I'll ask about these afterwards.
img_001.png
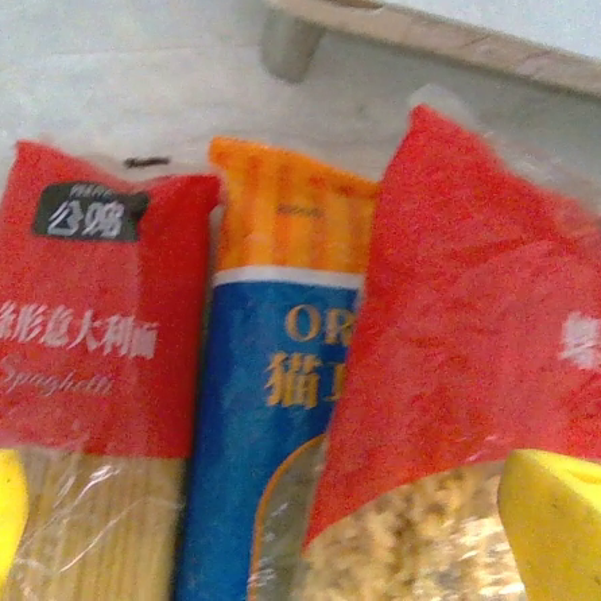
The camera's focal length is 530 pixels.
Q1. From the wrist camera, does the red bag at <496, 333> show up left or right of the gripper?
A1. In this image, the red bag at <496, 333> sits on the gripper's right.

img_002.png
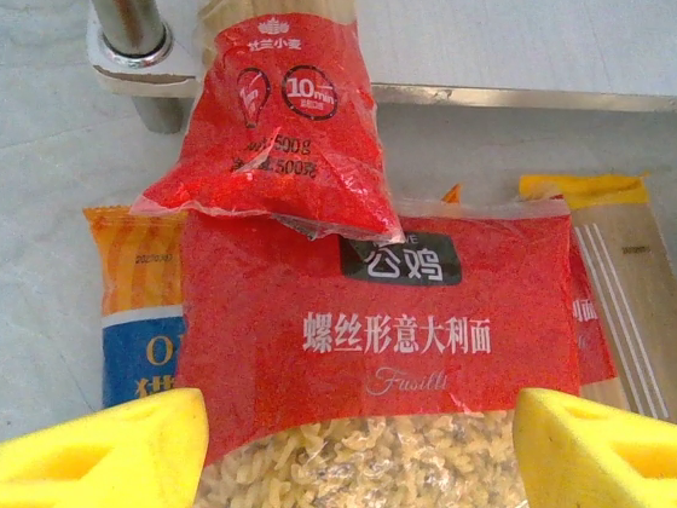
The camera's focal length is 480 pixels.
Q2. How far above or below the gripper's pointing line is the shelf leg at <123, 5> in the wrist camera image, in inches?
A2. The vertical component of the shelf leg at <123, 5>'s offset from the gripper axis, in the wrist image, is 2.9 in up.

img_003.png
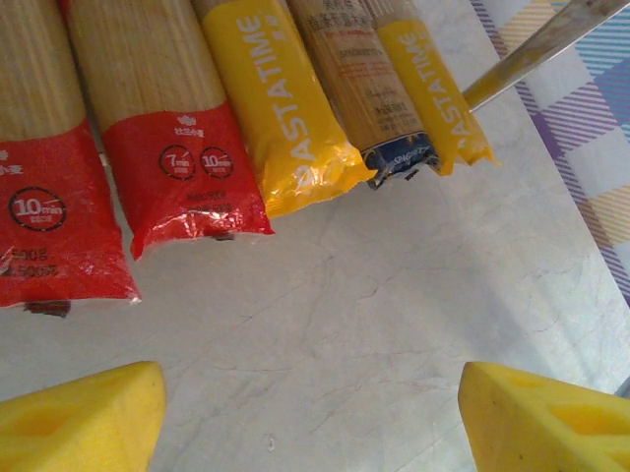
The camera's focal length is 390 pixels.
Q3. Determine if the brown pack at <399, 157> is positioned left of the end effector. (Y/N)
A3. N

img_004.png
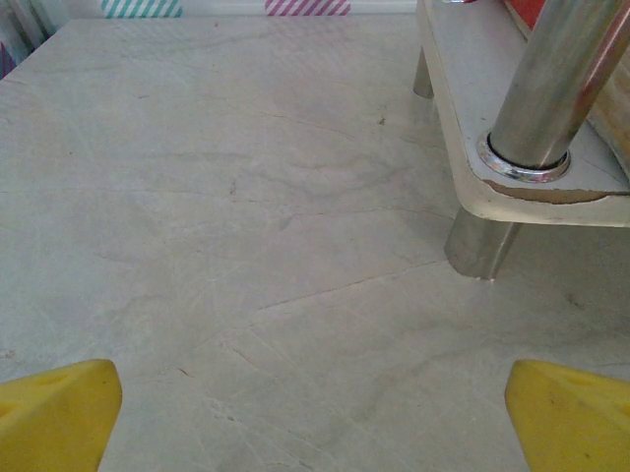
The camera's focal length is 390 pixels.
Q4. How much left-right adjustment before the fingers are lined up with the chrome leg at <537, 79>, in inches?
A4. To be in line with the chrome leg at <537, 79>, the fingertips should slide 2.6 in right.

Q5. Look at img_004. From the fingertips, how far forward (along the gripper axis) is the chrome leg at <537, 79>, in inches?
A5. The fingertips would draw even with the chrome leg at <537, 79> after a forward move of 2.1 in.

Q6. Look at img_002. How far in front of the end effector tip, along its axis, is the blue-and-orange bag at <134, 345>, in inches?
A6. The approach-axis offset between the TCP and the blue-and-orange bag at <134, 345> is 3.4 in.

